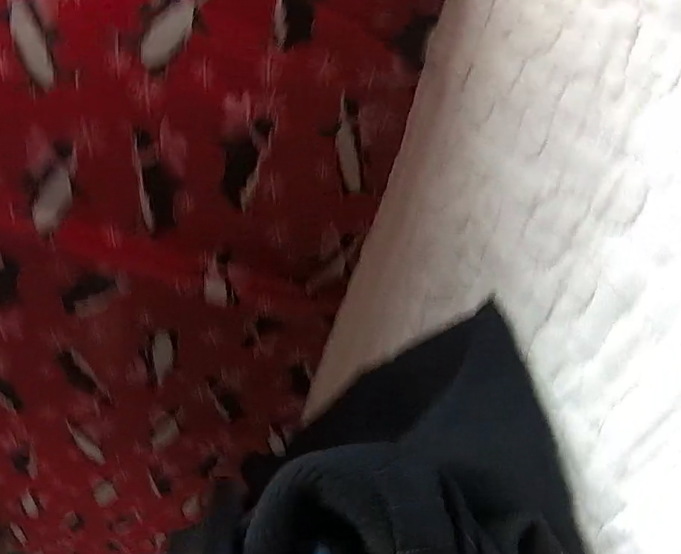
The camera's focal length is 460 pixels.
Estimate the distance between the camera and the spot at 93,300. 22.6 cm
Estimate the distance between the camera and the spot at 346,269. 27.6 cm
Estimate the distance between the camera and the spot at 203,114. 19.6 cm
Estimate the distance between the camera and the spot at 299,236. 25.3 cm
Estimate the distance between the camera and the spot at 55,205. 19.0 cm
